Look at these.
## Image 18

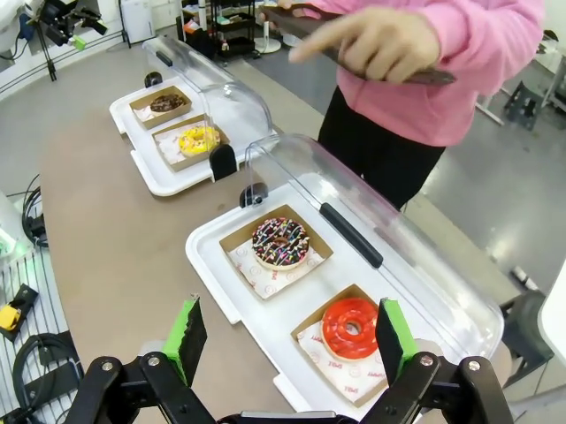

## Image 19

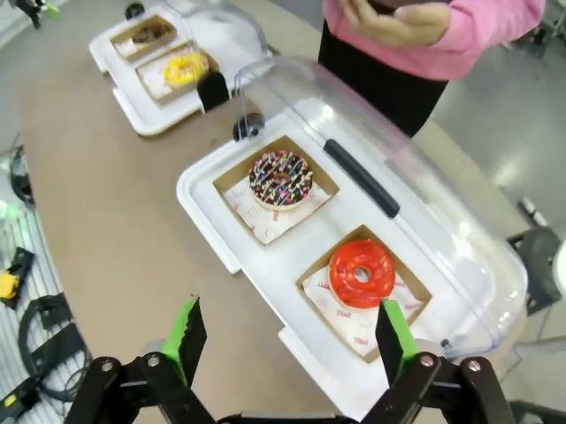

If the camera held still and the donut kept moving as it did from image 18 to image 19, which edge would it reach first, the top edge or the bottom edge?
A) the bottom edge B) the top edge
B
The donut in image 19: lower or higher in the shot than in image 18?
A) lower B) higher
B
